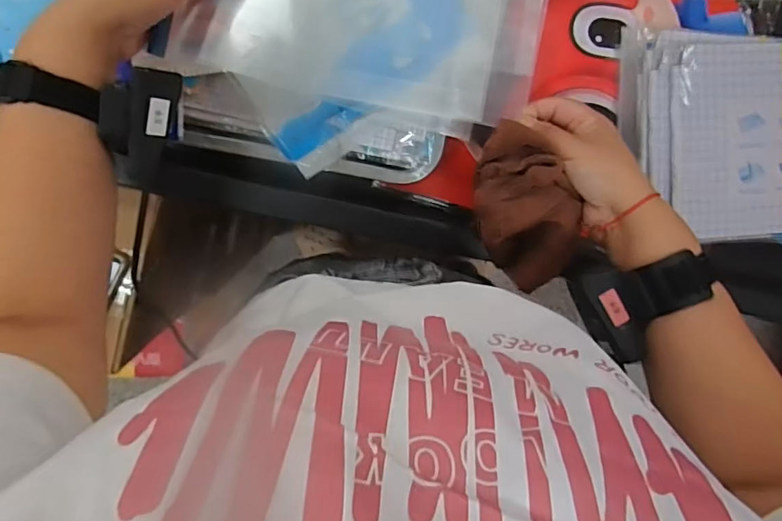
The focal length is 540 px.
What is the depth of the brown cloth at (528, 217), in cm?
43.8
